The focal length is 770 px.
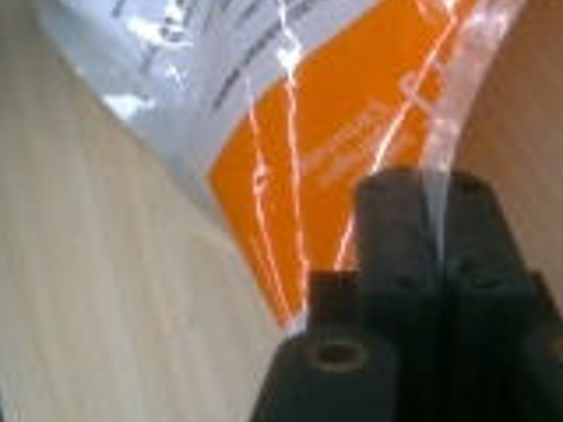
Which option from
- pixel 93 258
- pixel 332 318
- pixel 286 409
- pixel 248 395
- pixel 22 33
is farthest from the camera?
pixel 22 33

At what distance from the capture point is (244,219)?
14.7 centimetres

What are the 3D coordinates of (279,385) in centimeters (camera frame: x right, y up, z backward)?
(0.0, -1.5, -6.9)

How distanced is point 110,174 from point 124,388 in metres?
0.056

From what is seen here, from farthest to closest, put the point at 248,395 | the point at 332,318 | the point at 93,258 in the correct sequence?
the point at 93,258 → the point at 248,395 → the point at 332,318

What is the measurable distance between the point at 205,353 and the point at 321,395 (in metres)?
0.108

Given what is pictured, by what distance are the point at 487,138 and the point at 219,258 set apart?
0.216 feet

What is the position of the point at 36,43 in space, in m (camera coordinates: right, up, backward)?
(-0.074, 0.051, -0.237)

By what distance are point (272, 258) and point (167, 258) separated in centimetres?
5.3

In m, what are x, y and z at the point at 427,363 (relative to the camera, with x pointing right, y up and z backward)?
(0.016, -0.016, -0.081)

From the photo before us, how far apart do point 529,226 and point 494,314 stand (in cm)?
7.0

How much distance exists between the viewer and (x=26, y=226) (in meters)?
0.214

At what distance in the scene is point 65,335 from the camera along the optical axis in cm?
19.5

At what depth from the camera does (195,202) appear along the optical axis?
0.589 feet

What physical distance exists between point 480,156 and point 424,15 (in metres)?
0.036

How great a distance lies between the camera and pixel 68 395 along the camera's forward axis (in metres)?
0.189

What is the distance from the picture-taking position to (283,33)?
0.482ft

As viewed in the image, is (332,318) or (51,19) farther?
(51,19)

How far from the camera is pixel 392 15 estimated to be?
0.440 feet

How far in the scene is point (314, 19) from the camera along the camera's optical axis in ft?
0.471

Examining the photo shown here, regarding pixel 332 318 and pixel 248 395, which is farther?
pixel 248 395

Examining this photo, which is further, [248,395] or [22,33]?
[22,33]

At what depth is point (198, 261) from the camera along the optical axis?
180mm
